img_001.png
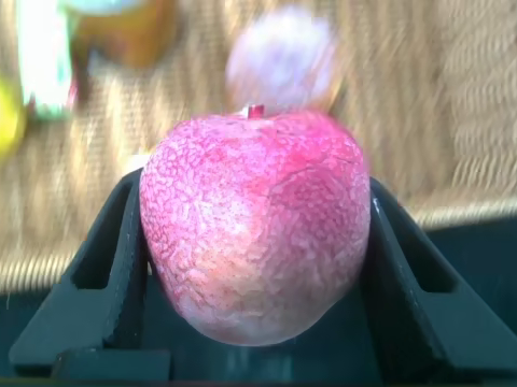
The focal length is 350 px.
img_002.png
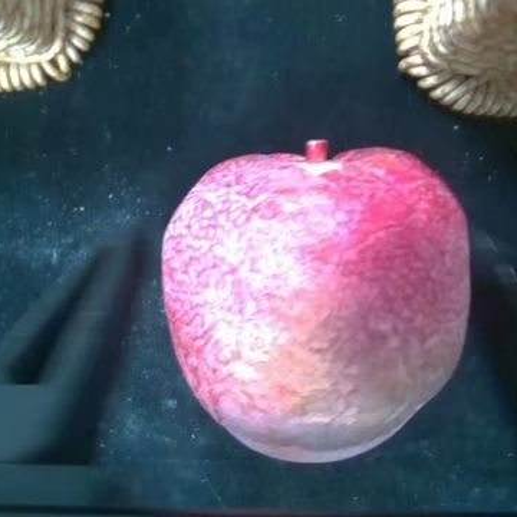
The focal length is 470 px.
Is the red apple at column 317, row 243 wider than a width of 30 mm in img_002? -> Yes.
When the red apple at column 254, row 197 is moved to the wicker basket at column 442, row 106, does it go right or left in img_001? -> Right.
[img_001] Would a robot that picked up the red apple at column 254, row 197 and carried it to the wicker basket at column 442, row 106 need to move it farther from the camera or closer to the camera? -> Farther.
